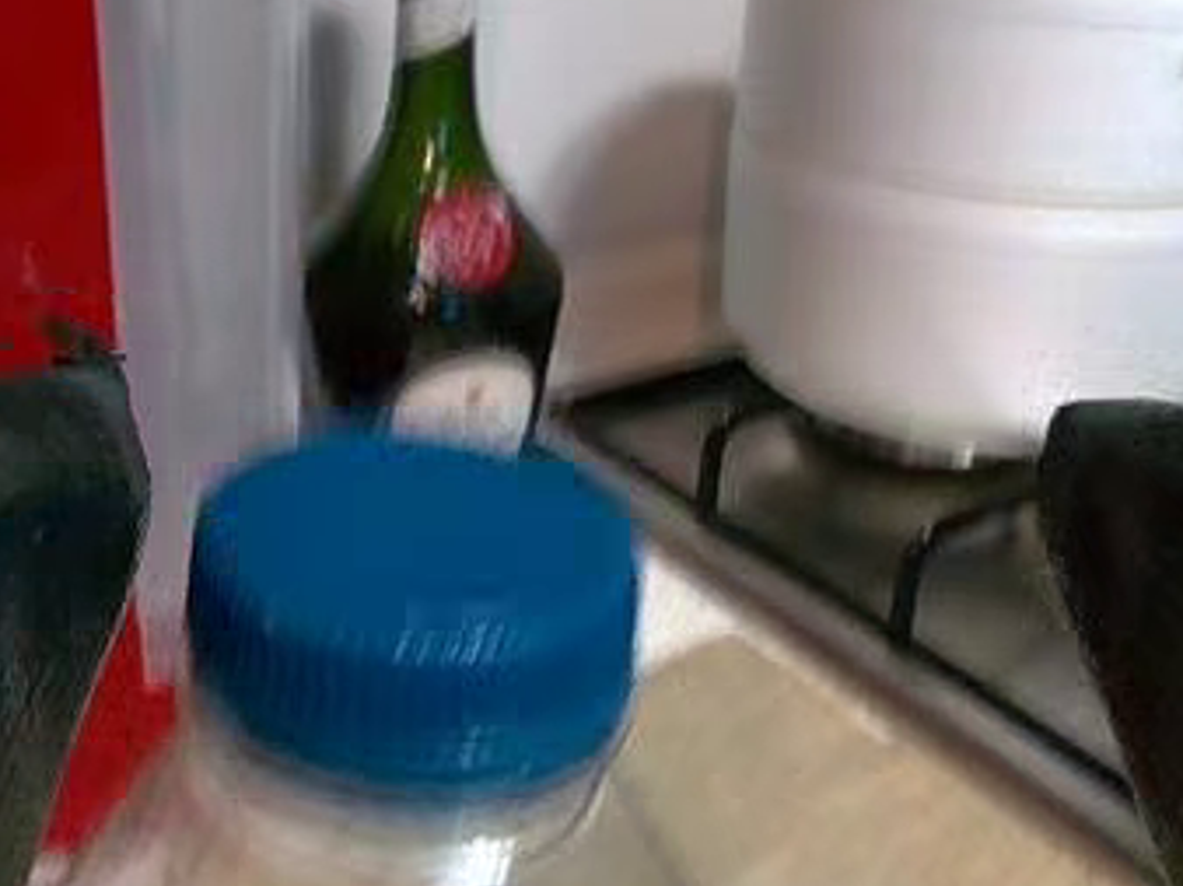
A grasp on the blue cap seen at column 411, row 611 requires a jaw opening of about 3cm.
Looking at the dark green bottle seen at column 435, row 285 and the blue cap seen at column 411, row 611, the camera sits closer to the blue cap.
